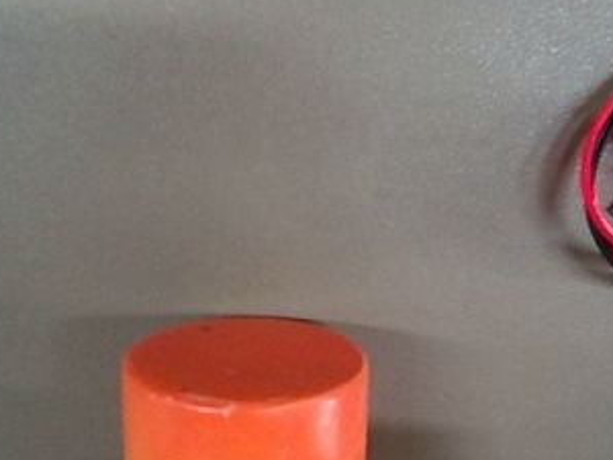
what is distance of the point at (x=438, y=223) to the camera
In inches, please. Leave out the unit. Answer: 6
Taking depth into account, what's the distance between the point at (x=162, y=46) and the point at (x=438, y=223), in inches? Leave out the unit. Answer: 3
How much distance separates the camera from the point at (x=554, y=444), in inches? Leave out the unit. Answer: 7
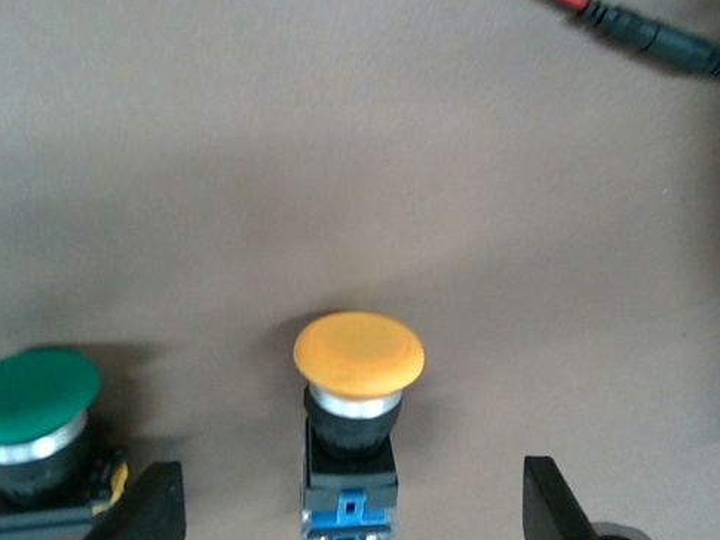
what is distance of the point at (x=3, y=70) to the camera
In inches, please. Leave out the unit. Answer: 6
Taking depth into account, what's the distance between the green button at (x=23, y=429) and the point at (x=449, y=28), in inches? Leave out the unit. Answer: 7
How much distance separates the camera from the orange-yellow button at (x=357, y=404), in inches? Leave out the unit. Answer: 7
